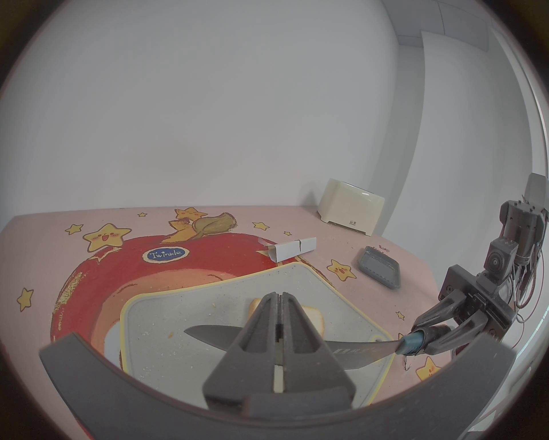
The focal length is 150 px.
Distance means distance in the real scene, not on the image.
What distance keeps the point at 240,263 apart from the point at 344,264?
21.0 centimetres

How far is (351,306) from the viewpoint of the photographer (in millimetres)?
176

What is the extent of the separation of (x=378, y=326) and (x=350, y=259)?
0.586 ft

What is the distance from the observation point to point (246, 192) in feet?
1.418

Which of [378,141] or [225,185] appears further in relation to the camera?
[378,141]

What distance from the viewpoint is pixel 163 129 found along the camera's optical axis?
23.1 cm

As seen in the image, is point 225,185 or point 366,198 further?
point 366,198

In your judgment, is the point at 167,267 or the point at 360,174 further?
the point at 360,174

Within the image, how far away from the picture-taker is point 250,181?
42.7 cm

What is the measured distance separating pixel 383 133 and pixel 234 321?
1461 mm

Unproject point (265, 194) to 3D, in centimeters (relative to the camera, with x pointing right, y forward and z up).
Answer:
(-2.8, 48.5, 7.9)

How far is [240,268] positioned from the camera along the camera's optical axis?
0.203m

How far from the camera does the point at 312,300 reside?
176 millimetres

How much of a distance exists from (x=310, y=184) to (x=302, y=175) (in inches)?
3.03

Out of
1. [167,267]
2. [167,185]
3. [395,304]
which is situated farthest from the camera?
[167,185]

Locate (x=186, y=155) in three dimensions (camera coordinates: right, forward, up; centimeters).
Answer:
(-19.5, 28.6, 14.1)

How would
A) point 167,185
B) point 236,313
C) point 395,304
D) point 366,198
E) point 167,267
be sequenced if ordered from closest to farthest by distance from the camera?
point 236,313, point 167,267, point 395,304, point 167,185, point 366,198

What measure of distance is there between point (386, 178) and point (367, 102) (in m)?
0.665

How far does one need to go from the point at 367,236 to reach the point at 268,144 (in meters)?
0.482

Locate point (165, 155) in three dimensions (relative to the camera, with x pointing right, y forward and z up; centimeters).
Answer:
(-22.7, 25.7, 13.5)

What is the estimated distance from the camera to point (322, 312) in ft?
0.526

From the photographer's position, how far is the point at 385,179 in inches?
41.62

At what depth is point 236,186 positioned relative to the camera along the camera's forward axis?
15.87 inches
